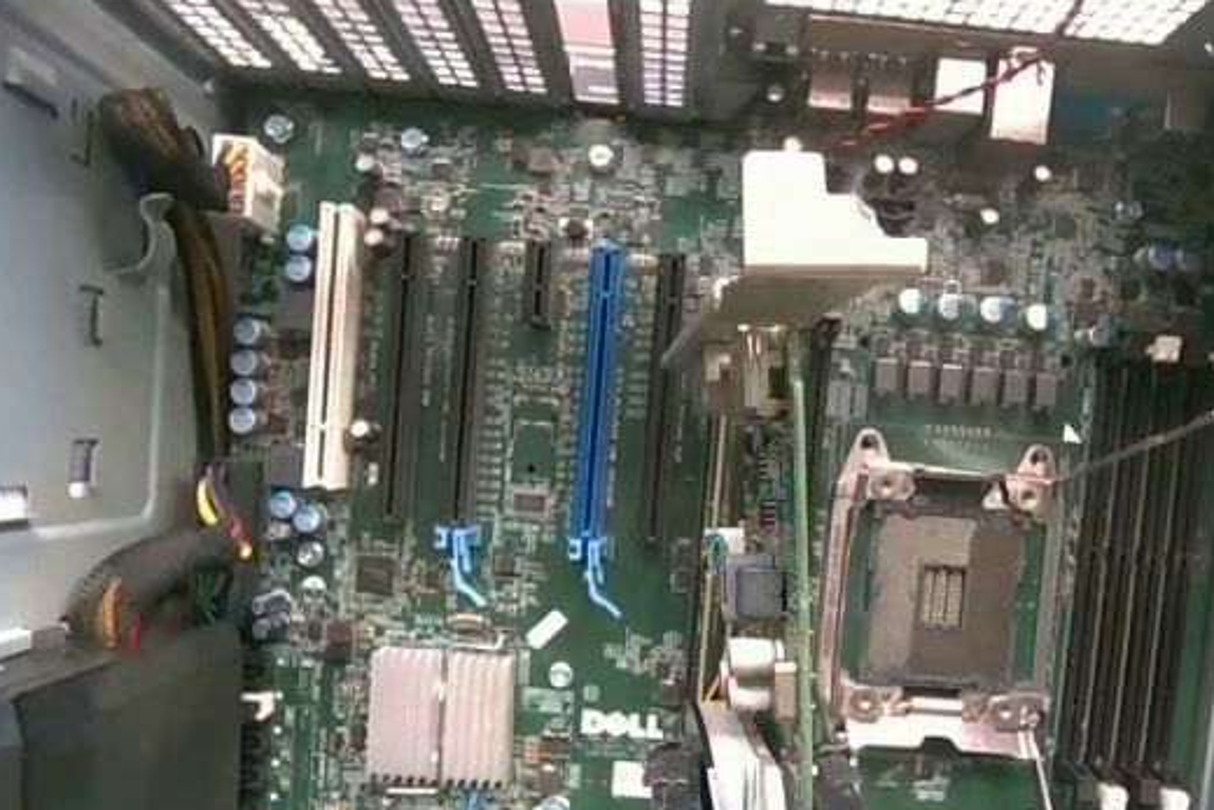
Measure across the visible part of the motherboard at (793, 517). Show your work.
Physical size ≈ 26.2 cm
Opposite edges: (270, 521), (1089, 516)
Size in the image = √((1089 - 270)² + (521 - 516)²) = 819 px
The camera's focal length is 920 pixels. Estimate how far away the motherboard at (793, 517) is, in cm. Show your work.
Depth = focal length × physical size / size in the image = 920 × 26.2 / 819 = 29.4 cm
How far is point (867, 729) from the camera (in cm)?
28.9
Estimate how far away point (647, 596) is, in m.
0.29
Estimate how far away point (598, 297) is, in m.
0.28
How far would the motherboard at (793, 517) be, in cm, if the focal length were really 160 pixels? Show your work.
Depth = focal length × physical size / size in the image = 160 × 26.2 / 819 = 5.1 cm
